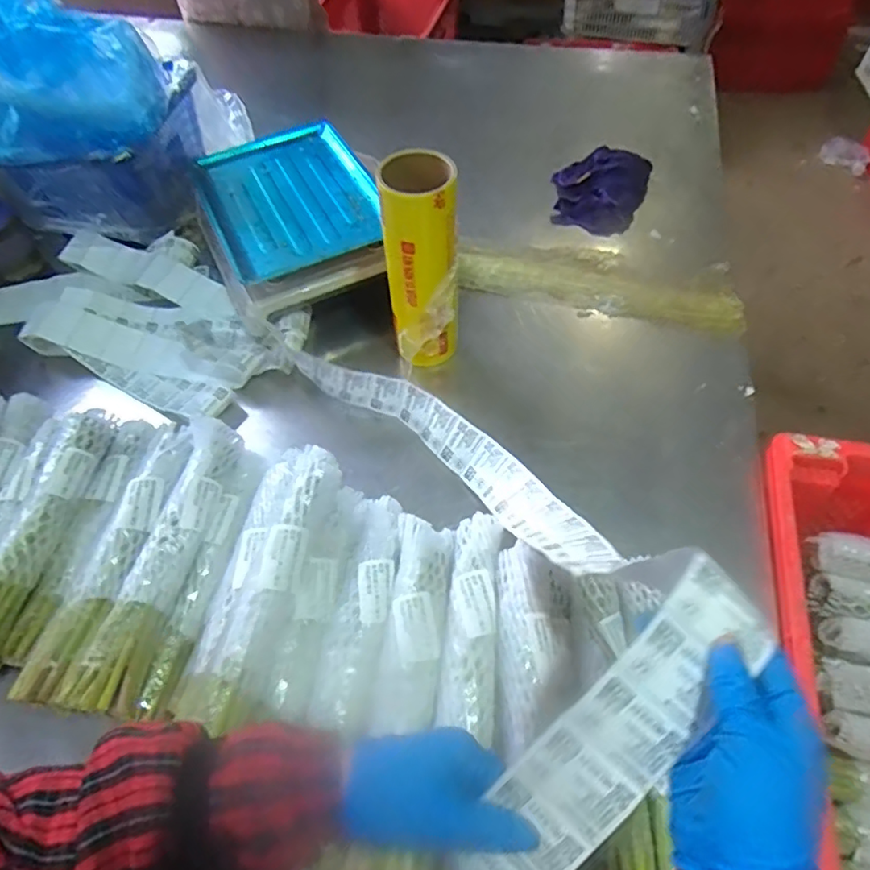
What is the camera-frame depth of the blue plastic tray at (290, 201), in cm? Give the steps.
Edges: (217, 227), (372, 175)
Real span across the view ≈ 24.0 cm
Span in the image = √((372 - 217)² + (227 - 175)²) = 163 px
Focal length ≈ 580 px
Distance from the camera = focal length · real span / span in the image = 580 · 24.0 / 163 = 85.4 cm
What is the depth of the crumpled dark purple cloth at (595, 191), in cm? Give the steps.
Edges: (551, 182), (649, 182)
Real span across the view ≈ 16.8 cm
Span in the image = 649 - 551 = 98 px
Distance from the camera = focal length · real span / span in the image = 580 · 16.8 / 98 = 99.4 cm
